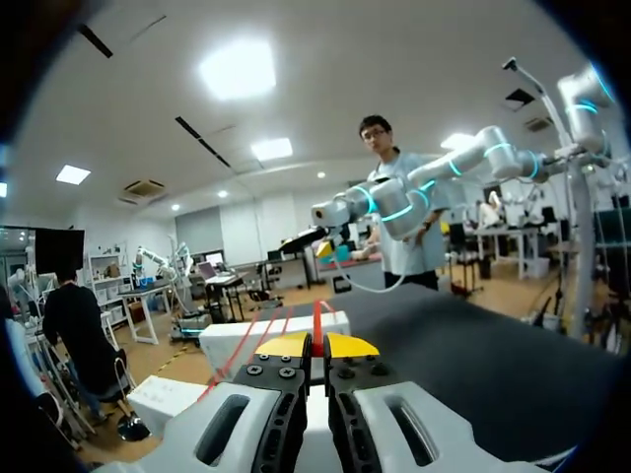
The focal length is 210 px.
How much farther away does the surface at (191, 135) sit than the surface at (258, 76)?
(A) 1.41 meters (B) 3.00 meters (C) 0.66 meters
C

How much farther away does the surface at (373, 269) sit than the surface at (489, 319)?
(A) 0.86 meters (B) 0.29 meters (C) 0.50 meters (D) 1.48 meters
D

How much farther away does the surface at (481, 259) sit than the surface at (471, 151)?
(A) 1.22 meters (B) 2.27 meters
B

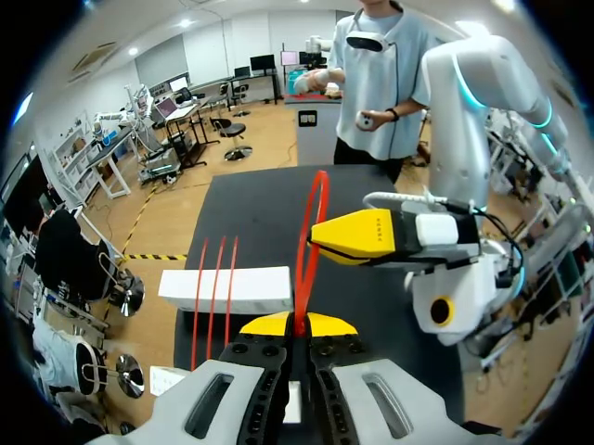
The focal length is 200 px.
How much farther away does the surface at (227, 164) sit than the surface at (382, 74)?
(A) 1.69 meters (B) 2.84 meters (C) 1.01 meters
A

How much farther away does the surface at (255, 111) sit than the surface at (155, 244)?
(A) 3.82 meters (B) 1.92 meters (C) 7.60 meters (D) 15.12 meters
B

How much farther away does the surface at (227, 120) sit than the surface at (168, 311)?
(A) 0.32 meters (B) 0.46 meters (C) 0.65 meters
C

